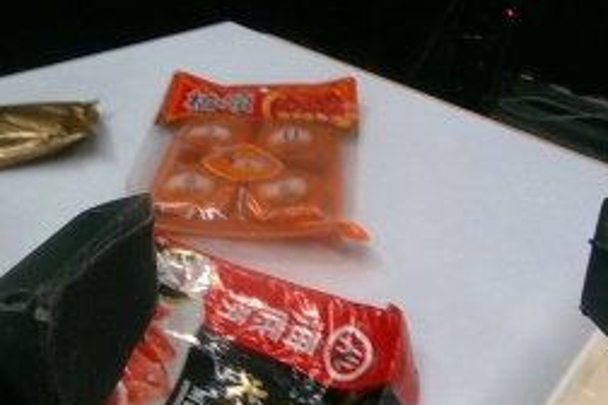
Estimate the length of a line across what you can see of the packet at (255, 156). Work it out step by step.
Physical size: about 14.3 cm
Endpoints: (166, 154), (342, 159)
Size in the image = sqrt((342 - 166)^2 + (159 - 154)^2) = 176 px
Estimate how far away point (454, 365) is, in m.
0.287
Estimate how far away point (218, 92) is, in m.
0.528
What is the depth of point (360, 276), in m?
0.340
